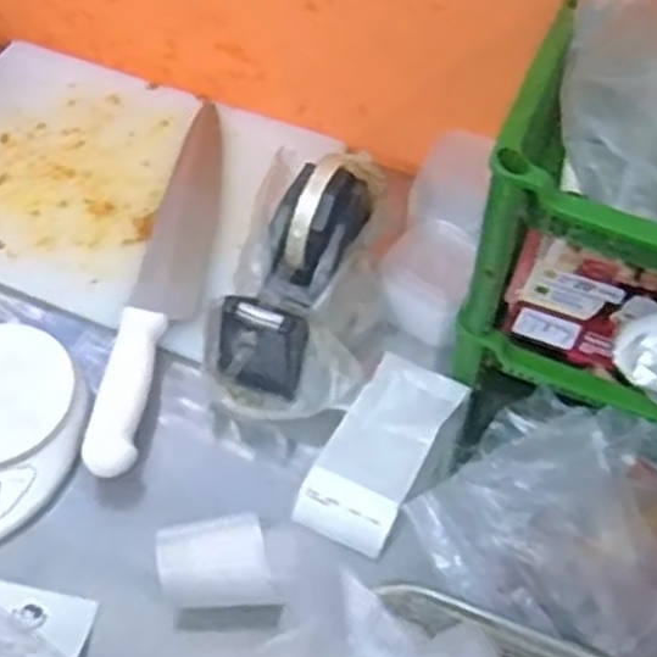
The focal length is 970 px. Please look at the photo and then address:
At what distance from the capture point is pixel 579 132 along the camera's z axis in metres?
0.573

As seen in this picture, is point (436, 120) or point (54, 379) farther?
point (436, 120)

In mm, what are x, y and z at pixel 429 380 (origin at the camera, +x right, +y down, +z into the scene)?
(69, 35, 668)

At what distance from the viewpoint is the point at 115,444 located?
0.634 metres

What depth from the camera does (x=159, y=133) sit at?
82.8 cm

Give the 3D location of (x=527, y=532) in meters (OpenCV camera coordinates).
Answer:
(0.114, 0.117, 0.576)

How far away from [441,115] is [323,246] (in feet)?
0.542

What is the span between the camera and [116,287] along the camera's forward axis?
2.405 ft

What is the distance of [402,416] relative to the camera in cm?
65.5

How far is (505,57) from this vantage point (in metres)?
0.694

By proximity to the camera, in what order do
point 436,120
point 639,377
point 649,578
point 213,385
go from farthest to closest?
point 436,120, point 213,385, point 639,377, point 649,578

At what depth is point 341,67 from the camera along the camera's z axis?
762 millimetres

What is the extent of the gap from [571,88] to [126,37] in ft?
1.415

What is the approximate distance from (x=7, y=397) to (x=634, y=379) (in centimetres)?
41.0

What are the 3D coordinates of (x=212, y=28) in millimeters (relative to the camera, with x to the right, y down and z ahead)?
(-95, -246, 780)

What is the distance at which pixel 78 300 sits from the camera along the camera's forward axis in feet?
2.402

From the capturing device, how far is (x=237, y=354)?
650mm

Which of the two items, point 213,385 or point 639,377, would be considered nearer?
point 639,377

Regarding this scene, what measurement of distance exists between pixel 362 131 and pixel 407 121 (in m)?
0.045

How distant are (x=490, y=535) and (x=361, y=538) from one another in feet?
0.272

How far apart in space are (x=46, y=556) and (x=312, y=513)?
17.4cm

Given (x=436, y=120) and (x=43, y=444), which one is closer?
(x=43, y=444)

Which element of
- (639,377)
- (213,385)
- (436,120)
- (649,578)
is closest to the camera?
(649,578)
